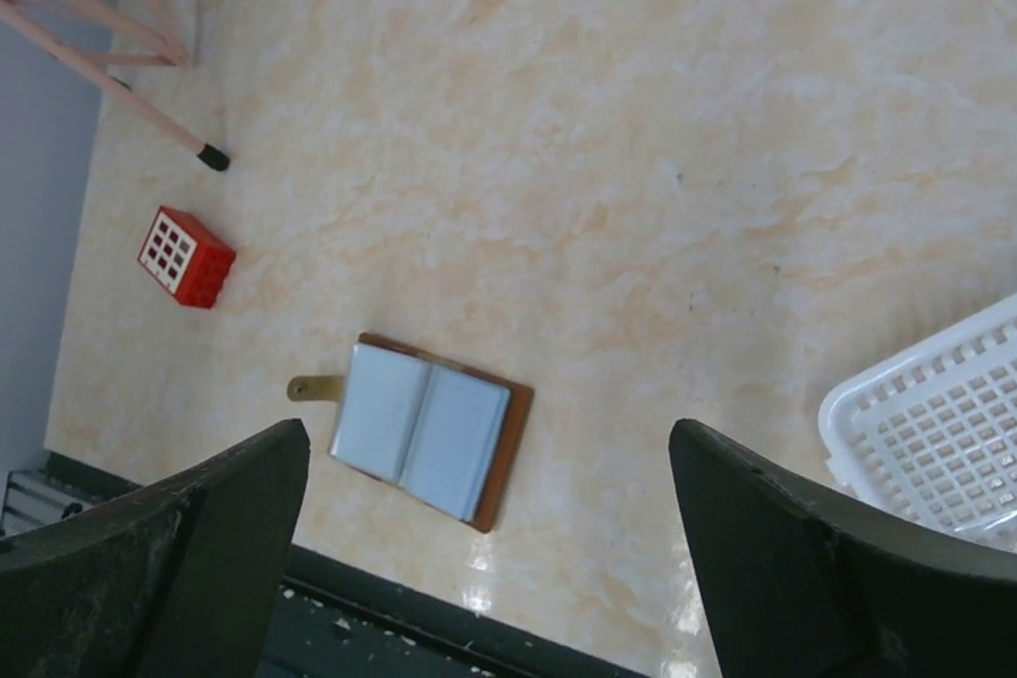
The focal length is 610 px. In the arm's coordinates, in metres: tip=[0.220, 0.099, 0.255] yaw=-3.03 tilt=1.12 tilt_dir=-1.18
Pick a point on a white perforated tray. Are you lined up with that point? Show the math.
White perforated tray: pixel (964, 427)
Going straight down, the gripper lands at: (699, 441)
Offset right in the picture ~ 0.129 m
Offset up in the picture ~ 0.007 m
Picture right, in the arm's axes = (cos(yaw), sin(yaw)) = (cos(-3.03), sin(-3.03)) = (-0.994, -0.111)
Picture up, in the arm's axes = (-sin(yaw), cos(yaw)) = (0.111, -0.994)
Move = offset right * picture right + offset up * picture up = 0.129 * (-0.994, -0.111) + 0.007 * (0.111, -0.994) = (-0.127, -0.021) m
Goal = tip + move = (0.220, 0.099) + (-0.127, -0.021) = (0.093, 0.078) m
Length of the move = sqrt((-0.127)**2 + (-0.021)**2) = 0.129 m
Lined up (within 0.02 m)? 0.129 >= 0.02, so no
